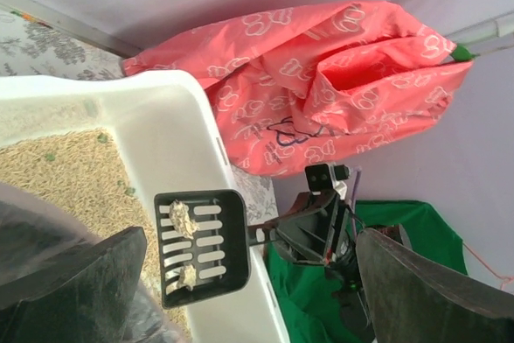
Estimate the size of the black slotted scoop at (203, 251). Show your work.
Physical size ≈ 9.9 cm
Edges: (198, 192), (207, 298)
Apparent size = √((207 - 198)² + (298 - 192)²) = 106 px
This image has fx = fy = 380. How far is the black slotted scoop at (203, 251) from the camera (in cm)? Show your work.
Distance = focal length × physical size / apparent size = 380 × 9.9 / 106 = 35.5 cm
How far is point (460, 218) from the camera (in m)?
0.797
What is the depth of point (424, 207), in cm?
82.2
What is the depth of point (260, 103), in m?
0.647
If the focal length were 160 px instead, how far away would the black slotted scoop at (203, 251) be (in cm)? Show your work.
Distance = focal length × physical size / apparent size = 160 × 9.9 / 106 = 14.9 cm
